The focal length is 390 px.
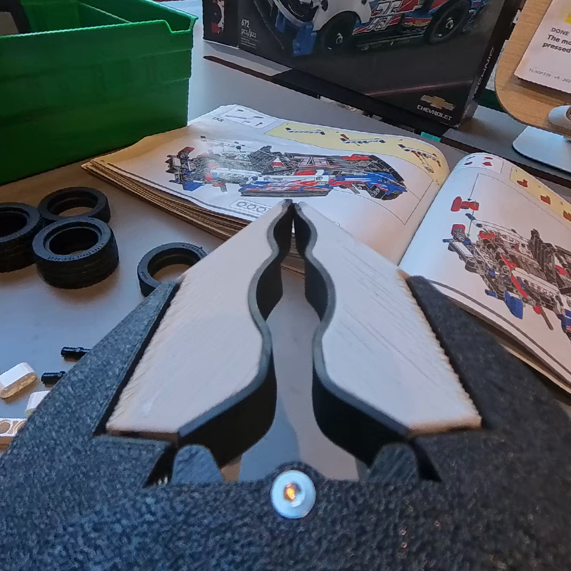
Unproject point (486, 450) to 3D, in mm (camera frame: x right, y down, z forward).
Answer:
(32, 25, 63)

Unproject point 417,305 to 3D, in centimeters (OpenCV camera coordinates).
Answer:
(3.0, 0.4, 8.9)

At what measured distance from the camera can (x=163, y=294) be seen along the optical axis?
9.3 centimetres

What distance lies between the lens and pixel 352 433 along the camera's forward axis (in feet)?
0.243

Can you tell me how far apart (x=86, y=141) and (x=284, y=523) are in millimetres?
348

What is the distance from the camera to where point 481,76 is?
0.423 meters

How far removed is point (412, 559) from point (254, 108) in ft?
1.528

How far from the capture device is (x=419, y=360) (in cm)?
7.7

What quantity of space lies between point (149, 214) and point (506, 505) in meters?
0.279

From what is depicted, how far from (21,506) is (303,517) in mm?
39

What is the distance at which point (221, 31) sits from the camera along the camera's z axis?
0.601 meters

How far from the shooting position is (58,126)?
0.966 feet

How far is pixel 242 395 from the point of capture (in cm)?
7.1

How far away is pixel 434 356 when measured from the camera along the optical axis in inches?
3.05

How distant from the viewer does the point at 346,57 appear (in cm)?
50.2

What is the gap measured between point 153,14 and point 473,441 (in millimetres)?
435

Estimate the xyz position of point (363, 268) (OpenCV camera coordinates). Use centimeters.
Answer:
(2.0, -0.5, 10.1)
